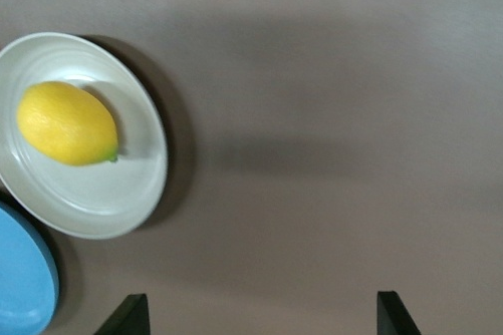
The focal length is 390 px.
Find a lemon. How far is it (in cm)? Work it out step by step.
Pixel: (67, 122)
Edge pixels: (54, 159), (85, 91)
Apparent span = sqrt((85 - 54)^2 + (159 - 91)^2) = 75 px
Physical span: about 6.3 cm
Depth = focal length * physical span / apparent span = 390 * 6.3 / 75 = 32.8 cm
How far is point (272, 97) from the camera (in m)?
0.326
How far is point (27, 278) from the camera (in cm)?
45.1
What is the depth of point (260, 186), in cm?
35.4
